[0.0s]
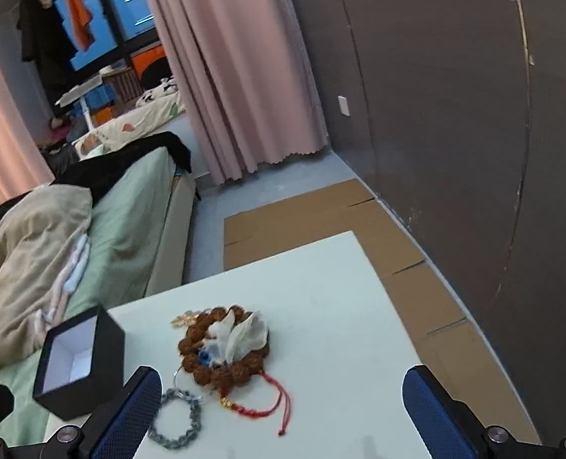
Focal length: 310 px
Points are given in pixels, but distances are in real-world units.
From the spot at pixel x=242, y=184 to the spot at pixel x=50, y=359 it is 1547 millimeters.
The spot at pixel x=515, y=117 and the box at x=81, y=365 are 760 millimeters apart.
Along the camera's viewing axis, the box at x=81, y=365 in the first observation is 318 millimeters out.
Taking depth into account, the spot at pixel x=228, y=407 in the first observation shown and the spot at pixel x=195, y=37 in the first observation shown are 1611 millimeters apart.
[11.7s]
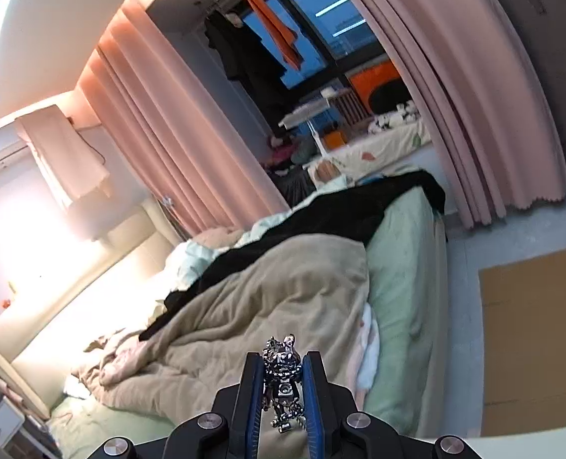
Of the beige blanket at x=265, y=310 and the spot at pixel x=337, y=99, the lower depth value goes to the beige blanket at x=265, y=310.
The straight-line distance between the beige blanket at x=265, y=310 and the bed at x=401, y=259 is 385 millimeters.
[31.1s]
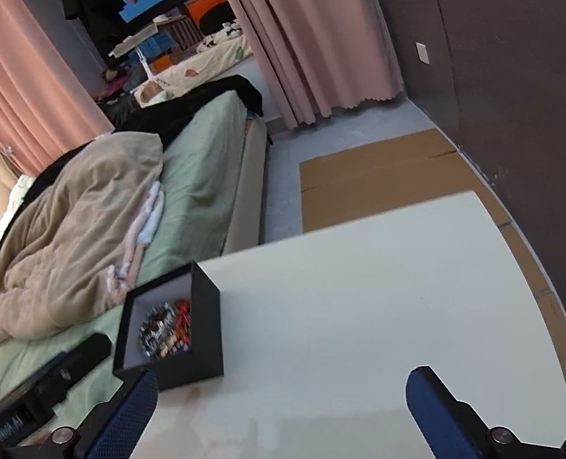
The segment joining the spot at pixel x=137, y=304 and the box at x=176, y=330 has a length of 81 millimeters.
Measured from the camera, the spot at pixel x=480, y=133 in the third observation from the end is 500 millimeters away.
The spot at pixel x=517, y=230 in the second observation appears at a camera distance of 1214 millimeters.
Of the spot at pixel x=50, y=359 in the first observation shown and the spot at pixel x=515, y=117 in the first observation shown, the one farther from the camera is the spot at pixel x=515, y=117 in the first observation shown.
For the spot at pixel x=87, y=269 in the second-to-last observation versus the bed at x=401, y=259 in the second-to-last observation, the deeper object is the spot at pixel x=87, y=269 in the second-to-last observation.
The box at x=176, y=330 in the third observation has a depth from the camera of 299 millimeters.
